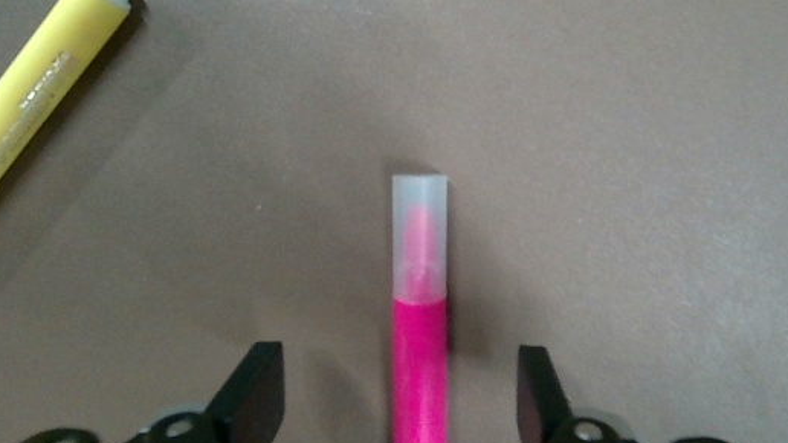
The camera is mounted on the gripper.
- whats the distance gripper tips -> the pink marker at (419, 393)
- About 6 mm
